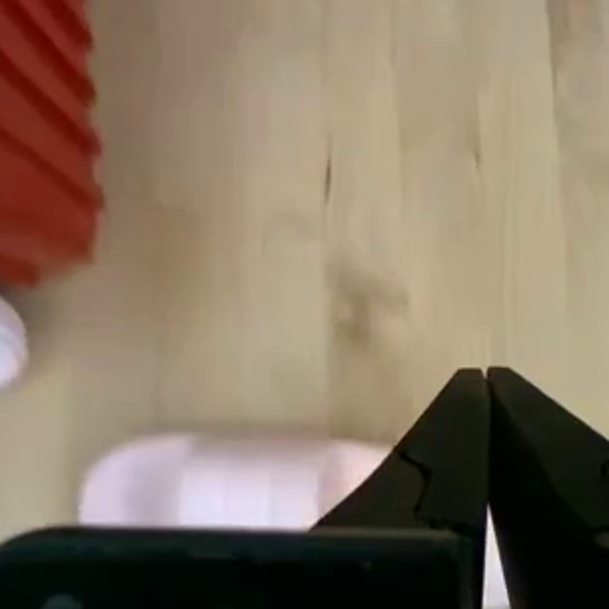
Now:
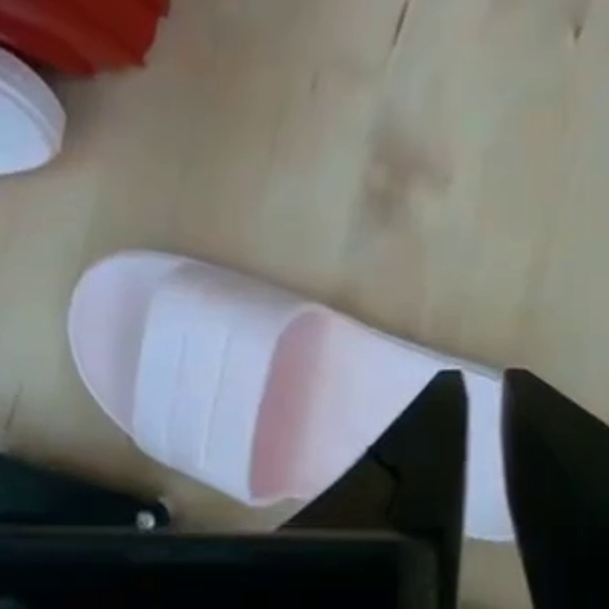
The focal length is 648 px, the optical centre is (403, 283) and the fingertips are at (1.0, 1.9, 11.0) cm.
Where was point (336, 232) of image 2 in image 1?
[317, 369]
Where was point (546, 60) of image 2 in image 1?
[458, 186]
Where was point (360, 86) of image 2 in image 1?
[305, 238]
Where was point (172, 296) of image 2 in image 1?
[200, 471]
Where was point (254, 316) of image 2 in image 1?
[288, 469]
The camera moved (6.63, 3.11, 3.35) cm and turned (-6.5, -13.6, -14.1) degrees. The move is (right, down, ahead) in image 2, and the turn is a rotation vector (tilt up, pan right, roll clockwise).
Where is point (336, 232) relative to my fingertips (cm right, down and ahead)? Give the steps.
Same point in image 1: (317, 369)
Lens distortion: small
With the camera's turn undone = (317, 369) rotated by (6.5, 13.6, 14.1) degrees = (461, 291)
Disparity in x = 461 - 336 = 125 px
Pixels from centre = 461 - 403 = 58 px
Depth = (focal length * move right - pixels from centre * move ahead) / disparity = (648 * 6.63 - 58 * 3.35) / 125 = (4296.24 - 194.3) / 125 = 4101.94 / 125 = 32.8 cm
Right of the camera = (x - centre x) * depth / focal length = (336 - 403) * 32.8 / 648 = -3.4 cm
Down from the camera = (y - centre y) * depth / focal length = (232 - 283) * 32.8 / 648 = -2.6 cm
Offset = (right, down, depth) - fingertips = (-3.4, -2.6, 32.8) - (1.0, 1.9, 11.0) = (-4.4, -4.5, 21.8) cm
Would the fingertips close on that exact spot? no
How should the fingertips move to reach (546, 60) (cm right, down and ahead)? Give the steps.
Same point in image 1: (458, 186)
Lens distortion: small
With the camera's turn undone = (458, 186) rotated by (6.5, 13.6, 14.1) degrees = (655, 140)
Disparity in x = 655 - 546 = 109 px
Pixels from centre = 655 - 403 = 252 px
Depth = (focal length * move right - pixels from centre * move ahead) / disparity = (648 * 6.63 - 252 * 3.35) / 109 = (4296.24 - 844.2) / 109 = 3452.04 / 109 = 31.7 cm
Right of the camera = (x - centre x) * depth / focal length = (546 - 403) * 31.7 / 648 = 7.0 cm
Down from the camera = (y - centre y) * depth / focal length = (60 - 283) * 31.7 / 648 = -10.9 cm
Offset = (right, down, depth) - fingertips = (7.0, -10.9, 31.7) - (1.0, 1.9, 11.0) = (6.0, -12.8, 20.7) cm
Would the fingertips close on that exact spot? no
